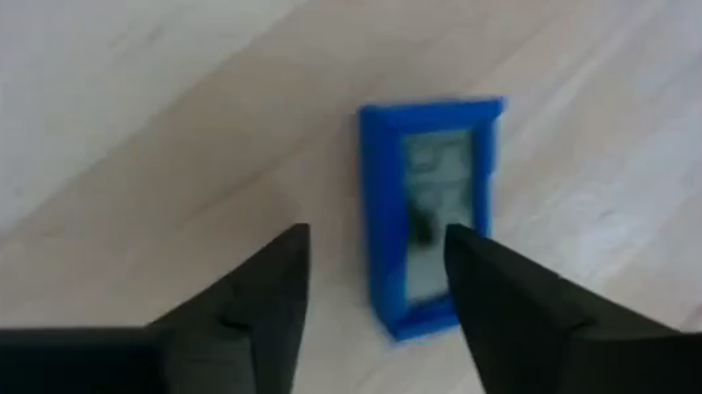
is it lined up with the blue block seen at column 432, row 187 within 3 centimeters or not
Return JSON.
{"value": true}
